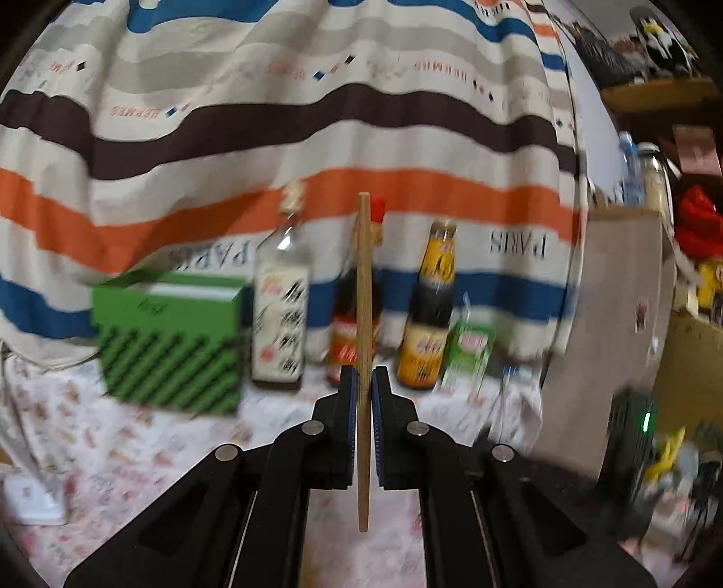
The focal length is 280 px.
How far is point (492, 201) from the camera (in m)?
0.396
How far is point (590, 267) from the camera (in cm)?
35.4
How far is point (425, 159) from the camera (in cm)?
33.2
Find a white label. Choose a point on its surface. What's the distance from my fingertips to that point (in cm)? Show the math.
Where the fingertips would meet: pixel (359, 374), depth ≈ 13.1 cm
White label: pixel (279, 288), depth ≈ 30.1 cm
Ahead = object depth - fingertip depth = 30.1 - 13.1 = 17.0 cm
Right of the fingertips ≈ -8.9 cm
Down from the fingertips ≈ -5.0 cm
Straight-line distance = √(ahead² + right² + down²) = √(17.0² + (-8.9)² + (-5.0)²) = 19.8 cm
